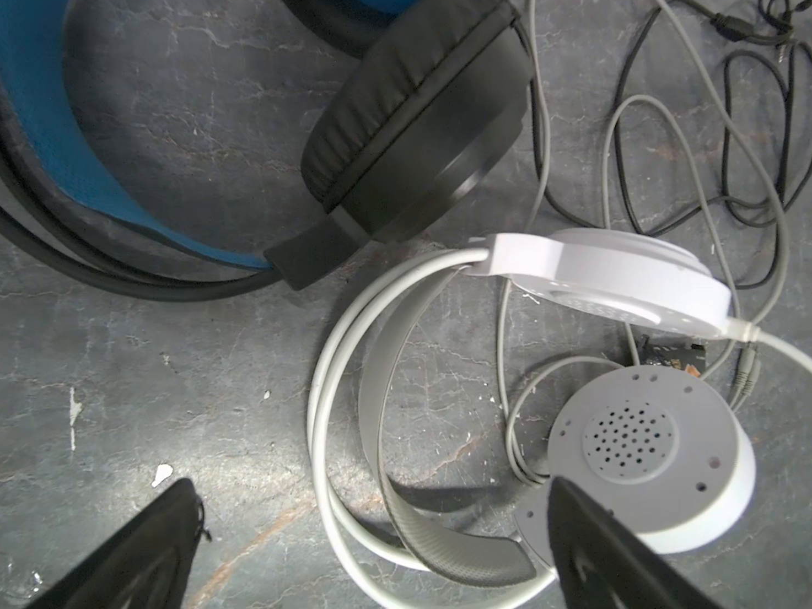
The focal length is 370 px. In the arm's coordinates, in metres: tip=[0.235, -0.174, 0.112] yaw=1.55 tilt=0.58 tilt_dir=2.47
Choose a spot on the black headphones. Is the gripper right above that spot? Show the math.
Black headphones: pixel (420, 123)
Where the gripper would land: (294, 383)
Gap right in the picture ≈ 0.026 m
Gap up in the picture ≈ 0.100 m
Picture right, in the arm's axes = (cos(yaw), sin(yaw)) = (cos(1.55), sin(1.55)) = (0.021, 1.000)
Picture up, in the arm's axes = (-sin(yaw), cos(yaw)) = (-1.000, 0.021)
Move = gap right * picture right + gap up * picture up = 0.026 * (0.021, 1.000) + 0.100 * (-1.000, 0.021) = (-0.099, 0.028) m
Goal = tip + move = (0.235, -0.174) + (-0.099, 0.028) = (0.136, -0.146) m
Length of the move = sqrt((-0.099)^2 + 0.028^2) = 0.103 m
Lined up (within 0.02 m)? 0.103 >= 0.02, so no
